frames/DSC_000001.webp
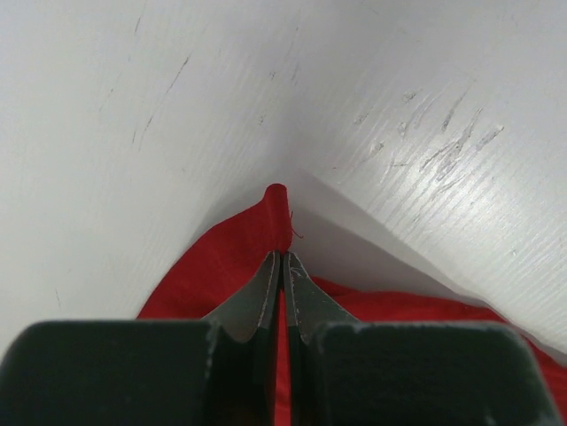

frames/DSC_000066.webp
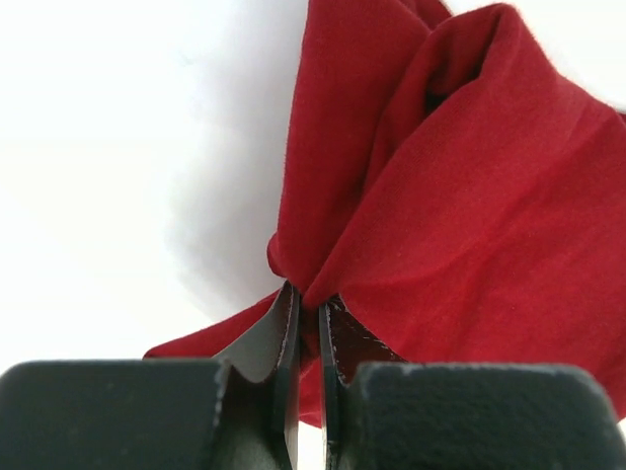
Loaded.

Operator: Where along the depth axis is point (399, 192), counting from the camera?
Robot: 13.4 centimeters.
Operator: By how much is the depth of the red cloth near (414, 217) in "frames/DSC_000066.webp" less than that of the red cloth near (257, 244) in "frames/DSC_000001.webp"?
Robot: 5.2 centimeters.
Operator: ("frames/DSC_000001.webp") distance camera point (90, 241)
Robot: 23.2 centimeters.
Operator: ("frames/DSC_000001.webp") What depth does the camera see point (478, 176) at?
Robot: 15.8 centimeters.
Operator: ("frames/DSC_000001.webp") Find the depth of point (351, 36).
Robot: 14.5 centimeters.
